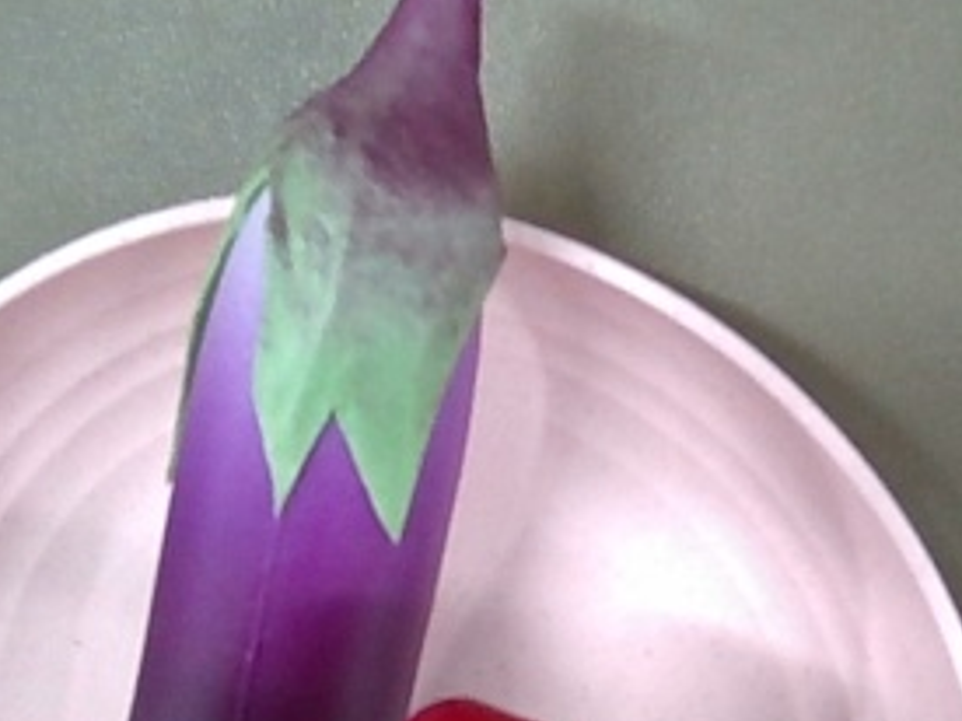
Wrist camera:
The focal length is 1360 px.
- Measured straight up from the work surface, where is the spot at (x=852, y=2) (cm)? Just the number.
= 0.0
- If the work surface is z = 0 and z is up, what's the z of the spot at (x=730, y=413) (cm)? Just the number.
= 1.9
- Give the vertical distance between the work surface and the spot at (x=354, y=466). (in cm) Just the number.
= 5.8
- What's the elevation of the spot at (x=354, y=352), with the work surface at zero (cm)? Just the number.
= 6.0
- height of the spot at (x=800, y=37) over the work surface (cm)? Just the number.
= 0.0
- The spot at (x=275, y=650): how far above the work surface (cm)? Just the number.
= 6.0
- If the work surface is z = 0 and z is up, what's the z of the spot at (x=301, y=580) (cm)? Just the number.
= 5.9
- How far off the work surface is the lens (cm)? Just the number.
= 21.1
